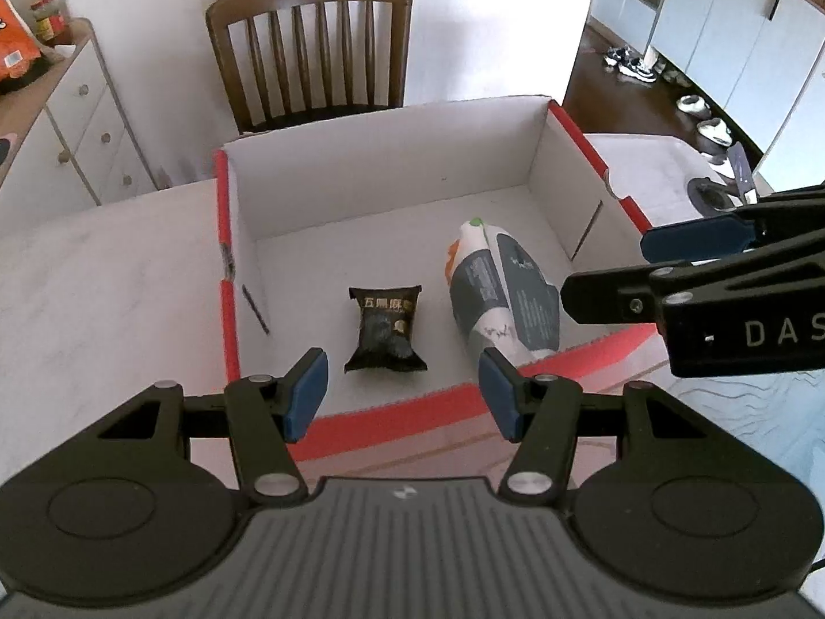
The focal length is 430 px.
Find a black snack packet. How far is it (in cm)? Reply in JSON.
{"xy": [386, 311], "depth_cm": 30.1}
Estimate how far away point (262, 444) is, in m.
0.07
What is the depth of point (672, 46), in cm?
188.9
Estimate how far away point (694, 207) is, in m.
0.43
